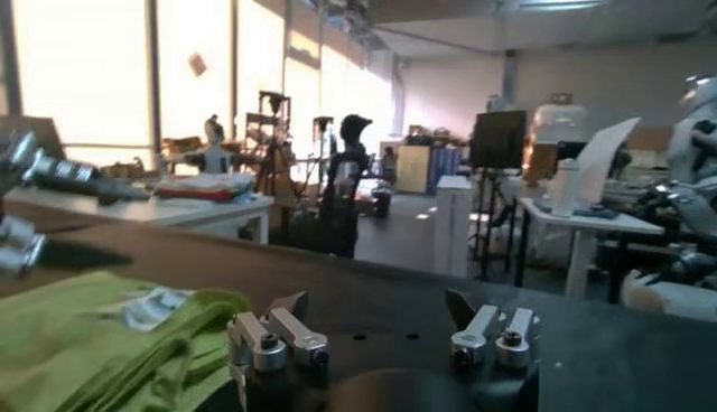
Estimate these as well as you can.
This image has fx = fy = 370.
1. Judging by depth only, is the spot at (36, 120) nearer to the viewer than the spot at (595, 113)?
yes
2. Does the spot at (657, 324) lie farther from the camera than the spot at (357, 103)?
no
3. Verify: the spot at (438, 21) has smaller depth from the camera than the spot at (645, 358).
no
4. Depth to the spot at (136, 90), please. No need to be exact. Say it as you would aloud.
thirteen feet
